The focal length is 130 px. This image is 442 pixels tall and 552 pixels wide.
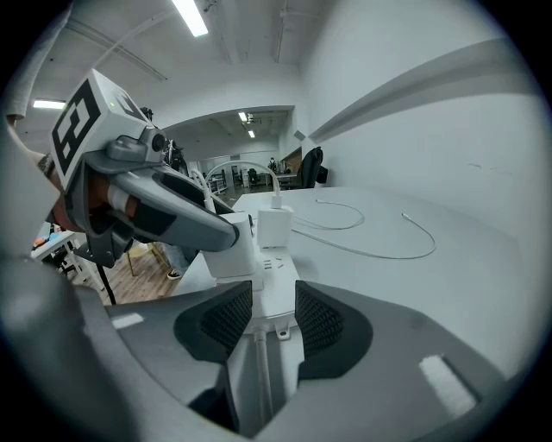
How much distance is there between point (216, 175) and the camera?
5.115m

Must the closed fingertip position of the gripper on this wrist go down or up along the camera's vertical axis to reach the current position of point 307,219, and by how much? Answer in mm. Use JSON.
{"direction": "up", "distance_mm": 50}

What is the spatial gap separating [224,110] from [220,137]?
298.4 centimetres

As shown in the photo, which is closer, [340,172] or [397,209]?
[397,209]

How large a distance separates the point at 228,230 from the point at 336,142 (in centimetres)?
204.1

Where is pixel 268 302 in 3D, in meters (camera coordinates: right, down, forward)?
(-0.008, 0.075, 0.103)

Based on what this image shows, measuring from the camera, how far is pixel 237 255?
12.4 centimetres

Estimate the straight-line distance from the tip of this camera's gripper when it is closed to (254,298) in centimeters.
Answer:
2.6

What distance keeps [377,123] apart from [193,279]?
5.005 feet

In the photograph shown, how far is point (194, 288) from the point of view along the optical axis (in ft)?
0.482

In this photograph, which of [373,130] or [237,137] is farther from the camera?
[237,137]

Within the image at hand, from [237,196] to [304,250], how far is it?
16.901ft

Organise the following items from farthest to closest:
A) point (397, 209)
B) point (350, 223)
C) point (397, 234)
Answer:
point (397, 209) > point (350, 223) > point (397, 234)

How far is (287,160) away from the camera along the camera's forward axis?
4856mm

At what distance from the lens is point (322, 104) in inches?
56.24

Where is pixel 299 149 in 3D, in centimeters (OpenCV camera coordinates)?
(64.3, -196.6, 340.4)

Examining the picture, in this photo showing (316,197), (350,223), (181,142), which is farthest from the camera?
(181,142)

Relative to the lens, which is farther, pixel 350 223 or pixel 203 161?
pixel 203 161

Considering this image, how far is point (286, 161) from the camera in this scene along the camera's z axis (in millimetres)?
4916

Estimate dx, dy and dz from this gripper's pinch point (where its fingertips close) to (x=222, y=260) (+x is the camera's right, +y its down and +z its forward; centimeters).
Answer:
(-4.8, -1.0, 1.7)

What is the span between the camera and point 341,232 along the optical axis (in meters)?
0.262

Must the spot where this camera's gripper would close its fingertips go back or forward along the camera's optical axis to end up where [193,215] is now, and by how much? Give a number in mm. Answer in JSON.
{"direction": "back", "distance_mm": 24}

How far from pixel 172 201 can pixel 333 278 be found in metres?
0.187

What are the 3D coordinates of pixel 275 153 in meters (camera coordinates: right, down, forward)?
(-0.065, -2.676, 4.949)

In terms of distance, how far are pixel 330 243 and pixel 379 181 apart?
1.181 m

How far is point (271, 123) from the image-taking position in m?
4.528

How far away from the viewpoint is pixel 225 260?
0.123 m
